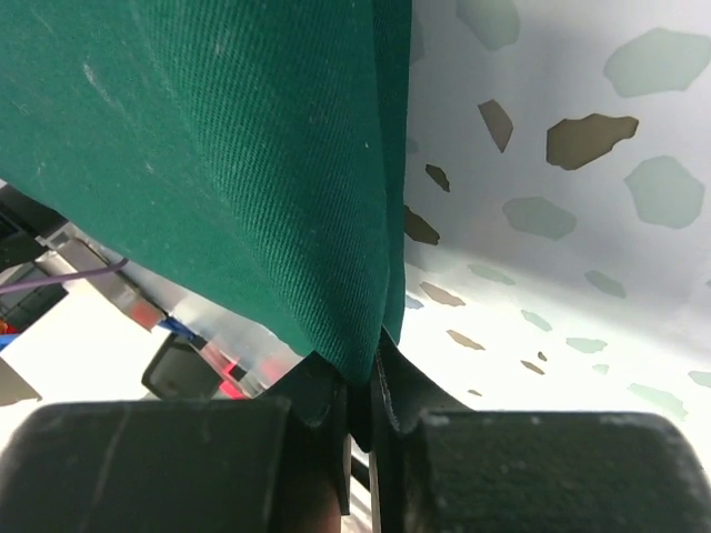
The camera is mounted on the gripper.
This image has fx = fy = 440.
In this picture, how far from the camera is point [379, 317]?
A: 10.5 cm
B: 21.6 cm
A
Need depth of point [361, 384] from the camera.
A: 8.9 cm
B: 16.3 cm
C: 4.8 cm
A
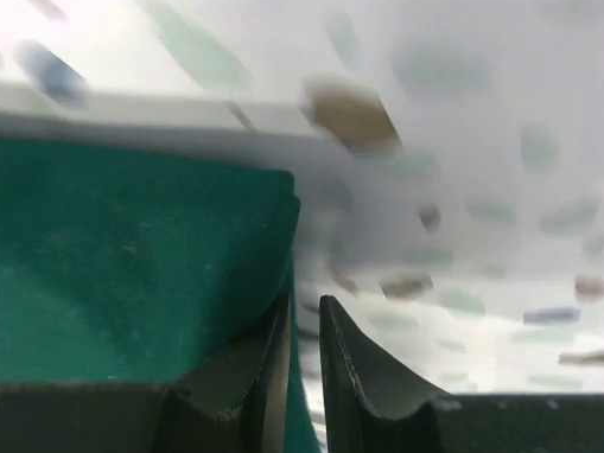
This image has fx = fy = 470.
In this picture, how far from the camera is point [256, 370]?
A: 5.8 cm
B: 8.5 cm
B
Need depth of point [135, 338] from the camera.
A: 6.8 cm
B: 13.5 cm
B
